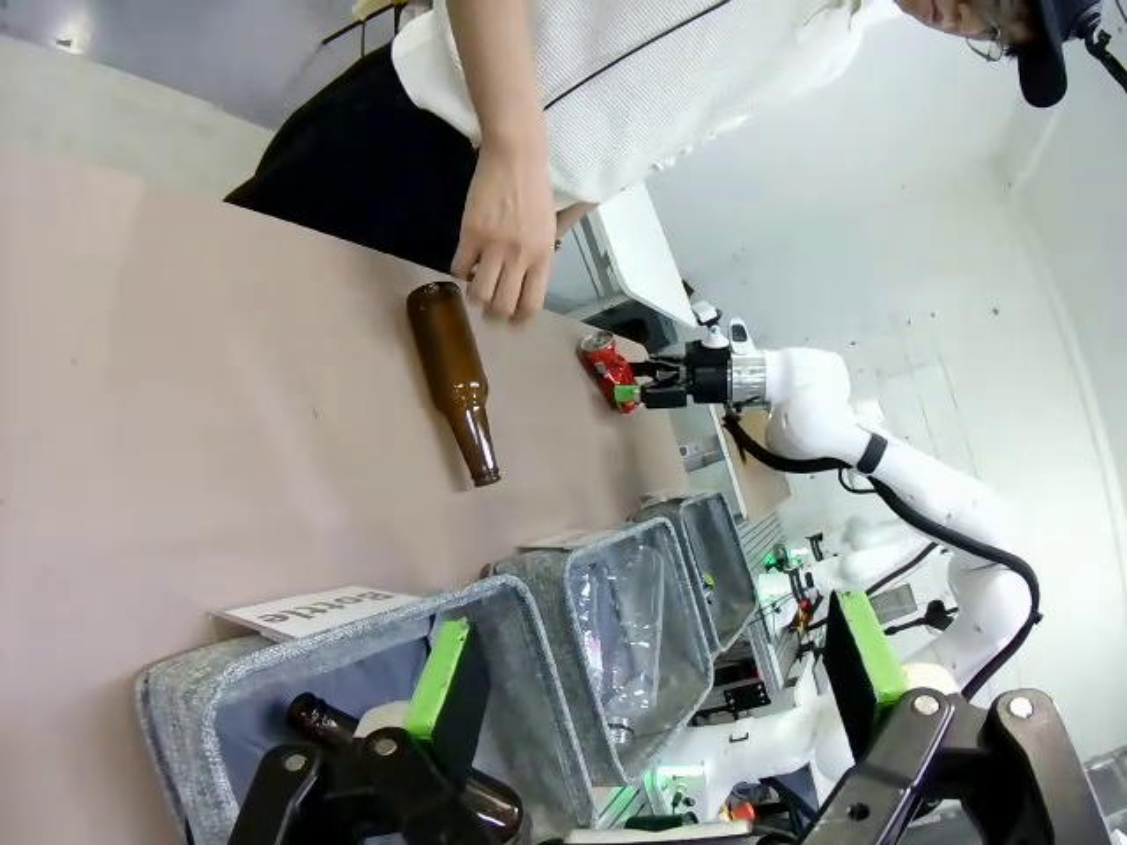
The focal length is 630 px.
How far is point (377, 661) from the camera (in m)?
0.418
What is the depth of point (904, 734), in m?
0.079
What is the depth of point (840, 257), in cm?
360.4
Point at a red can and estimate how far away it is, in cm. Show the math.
Location: (604, 361)
Edges: (590, 334), (632, 409)
Span in the image = √((632 − 590)² + (409 − 334)²) = 86 px
True span ≈ 12.8 cm
Distance = focal length × true span ÷ span in the image = 630 × 12.8 ÷ 86 = 93.8 cm
